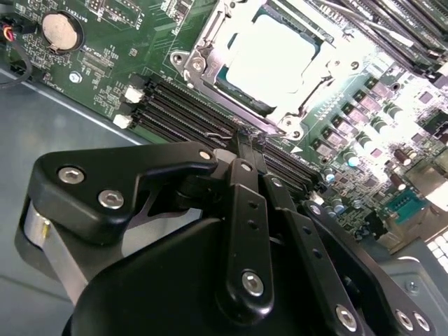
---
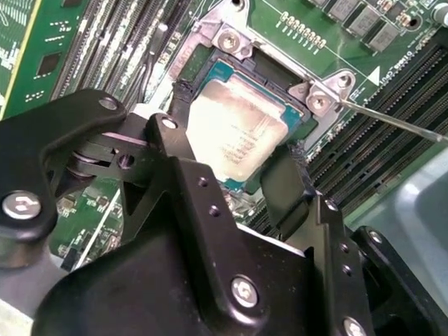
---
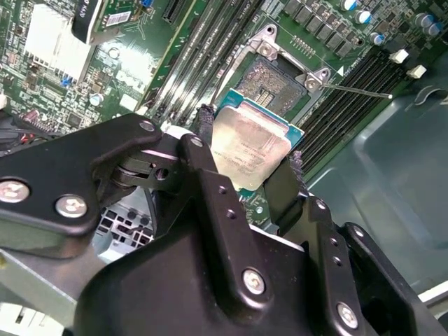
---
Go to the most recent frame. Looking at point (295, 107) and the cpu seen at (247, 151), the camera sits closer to the cpu seen at (247, 151).
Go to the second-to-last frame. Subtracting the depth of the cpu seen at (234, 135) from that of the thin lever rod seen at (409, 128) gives -43 mm.
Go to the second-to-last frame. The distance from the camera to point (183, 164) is 87 mm.
